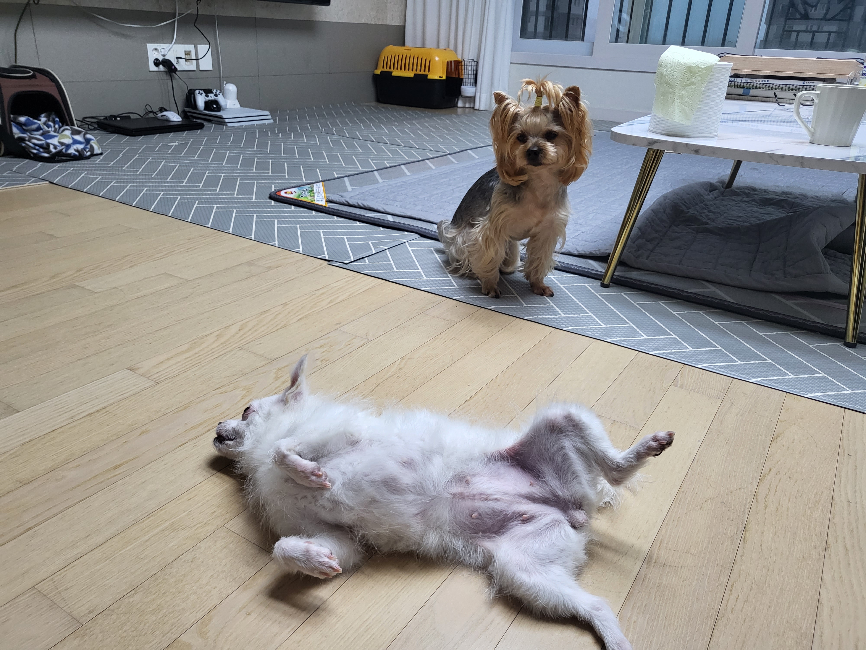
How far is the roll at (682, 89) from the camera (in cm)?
123.0
